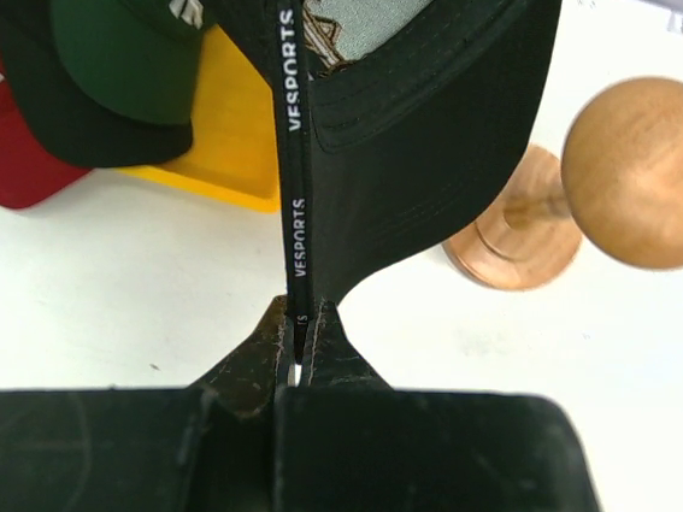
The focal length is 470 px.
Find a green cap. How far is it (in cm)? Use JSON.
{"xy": [130, 24], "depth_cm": 35.4}
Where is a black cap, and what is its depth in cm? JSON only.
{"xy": [74, 127], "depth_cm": 37.6}
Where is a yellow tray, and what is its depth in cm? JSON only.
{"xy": [229, 165], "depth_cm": 47.7}
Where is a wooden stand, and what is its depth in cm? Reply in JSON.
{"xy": [636, 183], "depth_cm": 27.4}
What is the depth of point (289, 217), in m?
0.110
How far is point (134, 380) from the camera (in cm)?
46.5
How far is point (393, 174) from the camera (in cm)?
19.9
